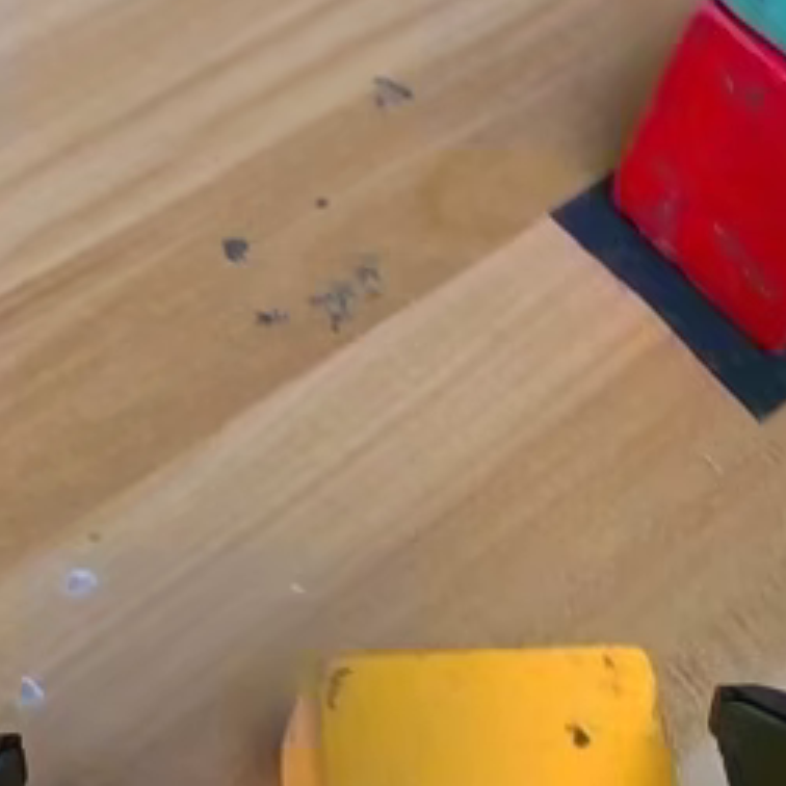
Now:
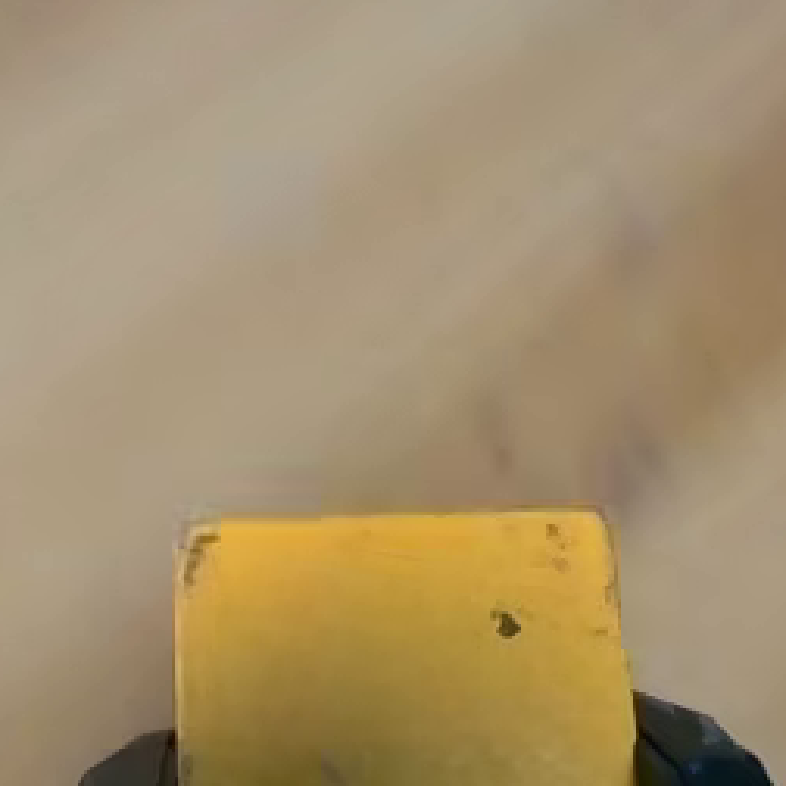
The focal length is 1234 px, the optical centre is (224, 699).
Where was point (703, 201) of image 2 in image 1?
[481, 18]
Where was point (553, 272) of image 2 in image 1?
[329, 56]
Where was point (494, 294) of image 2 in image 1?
[269, 65]
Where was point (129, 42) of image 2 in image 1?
out of view
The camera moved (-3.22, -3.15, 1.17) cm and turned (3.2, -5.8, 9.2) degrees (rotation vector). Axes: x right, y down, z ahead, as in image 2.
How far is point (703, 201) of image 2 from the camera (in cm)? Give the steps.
Same point in image 1: (481, 18)
Lens distortion: small
Without the rotation = (481, 18) rotated by (-3.2, 5.8, -9.2) degrees = (497, 50)
Parallax in x = 497 − 703 = -206 px
Pixels from centre = 497 − 224 = 273 px
Depth = (focal length × move right − pixels from centre × move ahead) / parallax = (1234 × (-3.22) − 273 × 1.17) / (-206) = (-3973.48 − 319.41) / (-206) = -4292.89 / (-206) = 20.8 cm
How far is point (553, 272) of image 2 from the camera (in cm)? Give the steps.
Same point in image 1: (329, 56)
Lens distortion: small
Without the rotation = (329, 56) rotated by (-3.2, 5.8, -9.2) degrees = (354, 117)
Parallax in x = 354 − 553 = -199 px
Pixels from centre = 354 − 224 = 130 px
Depth = (focal length × move right − pixels from centre × move ahead) / parallax = (1234 × (-3.22) − 130 × 1.17) / (-199) = (-3973.48 − 152.1) / (-199) = -4125.58 / (-199) = 20.7 cm
